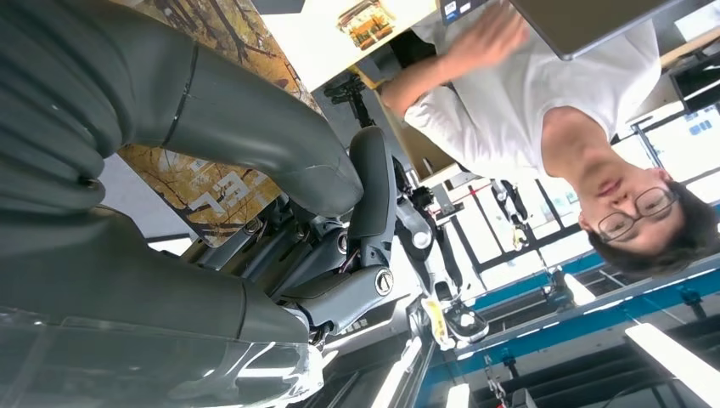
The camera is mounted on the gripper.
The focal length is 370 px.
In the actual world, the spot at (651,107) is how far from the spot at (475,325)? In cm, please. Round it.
204 cm

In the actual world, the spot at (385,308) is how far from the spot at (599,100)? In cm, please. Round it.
708 cm

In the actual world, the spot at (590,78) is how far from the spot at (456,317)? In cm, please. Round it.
155 cm

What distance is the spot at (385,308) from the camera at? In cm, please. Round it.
745 cm

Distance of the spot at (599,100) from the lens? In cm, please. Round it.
74 cm

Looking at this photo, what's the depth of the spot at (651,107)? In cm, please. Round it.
255 cm

